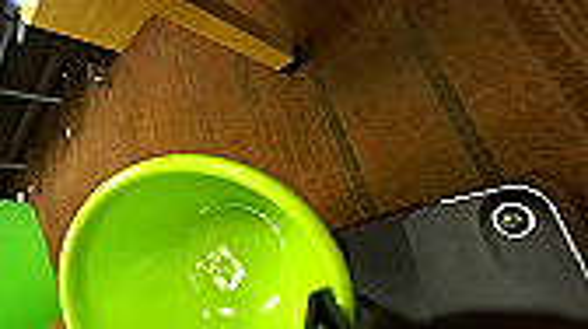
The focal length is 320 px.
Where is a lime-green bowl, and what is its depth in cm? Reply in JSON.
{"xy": [201, 250], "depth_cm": 18.3}
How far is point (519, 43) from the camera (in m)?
0.738
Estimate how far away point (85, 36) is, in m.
0.521
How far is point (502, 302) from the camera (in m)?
0.493
